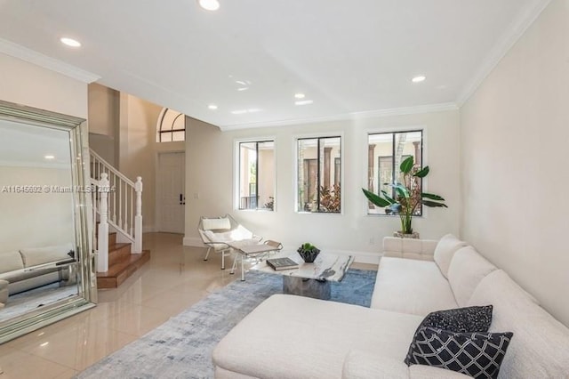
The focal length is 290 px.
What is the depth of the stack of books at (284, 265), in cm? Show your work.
Edge pixels: (267, 265), (296, 262)
True span ≈ 33.3 cm
Span in the image = √((296 − 267)² + (265 − 262)²) = 29 px
Distance = focal length × true span ÷ span in the image = 290 × 33.3 ÷ 29 = 333.0 cm
